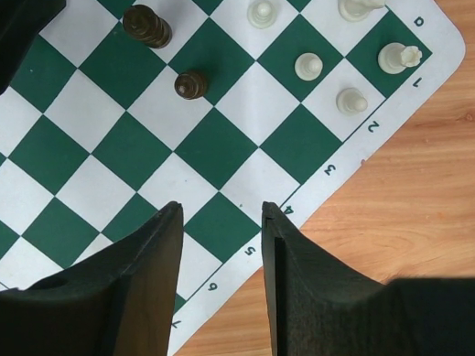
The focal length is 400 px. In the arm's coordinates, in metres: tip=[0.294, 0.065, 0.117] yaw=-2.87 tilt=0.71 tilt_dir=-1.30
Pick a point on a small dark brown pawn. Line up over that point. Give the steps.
Small dark brown pawn: at (190, 84)
Going straight down, the gripper lands at: (227, 165)
Offset right in the image ≈ -0.018 m
Offset up in the image ≈ 0.049 m
Image right, in the arm's axes = (cos(yaw), sin(yaw)) = (cos(-2.87), sin(-2.87)) = (-0.963, -0.268)
Image up, in the arm's axes = (-sin(yaw), cos(yaw)) = (0.268, -0.963)
Move = offset right × image right + offset up × image up = -0.018 × (-0.963, -0.268) + 0.049 × (0.268, -0.963) = (0.030, -0.042) m
Goal = tip + move = (0.294, 0.065) + (0.030, -0.042) = (0.324, 0.023) m
Distance to move = √(0.030² + (-0.042)²) = 0.052 m
Lined up before moving (within 0.02 m)? 0.052 ≥ 0.02, so no
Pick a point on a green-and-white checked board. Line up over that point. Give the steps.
Green-and-white checked board: at (5, 200)
Going straight down, the gripper lands at: (227, 165)
Offset right in the image ≈ -0.143 m
Offset up in the image ≈ -0.025 m
Image right, in the arm's axes = (cos(yaw), sin(yaw)) = (cos(-2.87), sin(-2.87)) = (-0.963, -0.268)
Image up, in the arm's axes = (-sin(yaw), cos(yaw)) = (0.268, -0.963)
Move = offset right × image right + offset up × image up = -0.143 × (-0.963, -0.268) + (-0.025) × (0.268, -0.963) = (0.131, 0.062) m
Goal = tip + move = (0.294, 0.065) + (0.131, 0.062) = (0.425, 0.127) m
Distance to move = √(0.131² + 0.062²) = 0.145 m
Lined up before moving (within 0.02 m)? 0.145 ≥ 0.02, so no
